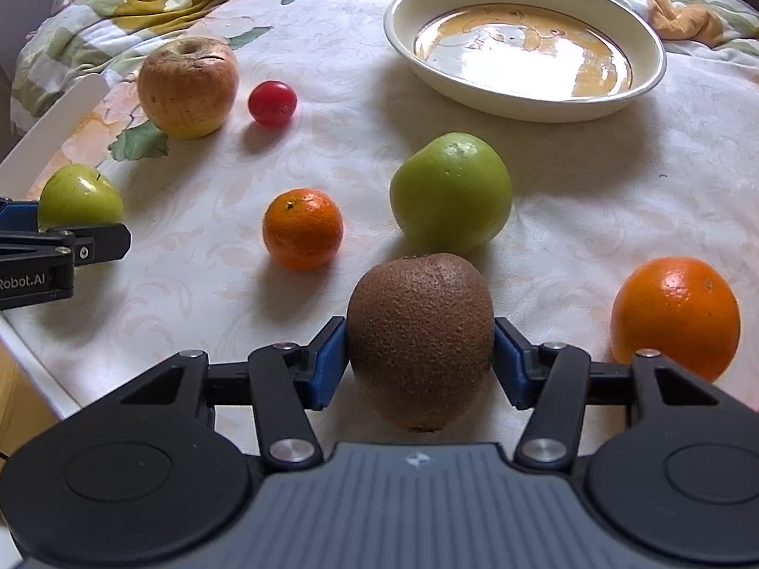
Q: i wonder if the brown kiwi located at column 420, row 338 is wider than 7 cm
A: Nope.
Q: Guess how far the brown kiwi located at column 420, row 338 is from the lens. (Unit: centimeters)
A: 11.1
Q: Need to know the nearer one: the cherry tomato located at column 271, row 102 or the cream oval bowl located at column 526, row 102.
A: cream oval bowl
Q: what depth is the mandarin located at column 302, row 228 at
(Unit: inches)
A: 6.8
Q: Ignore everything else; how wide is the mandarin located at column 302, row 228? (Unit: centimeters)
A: 3.5
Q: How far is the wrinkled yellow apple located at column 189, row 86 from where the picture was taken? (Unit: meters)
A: 0.212
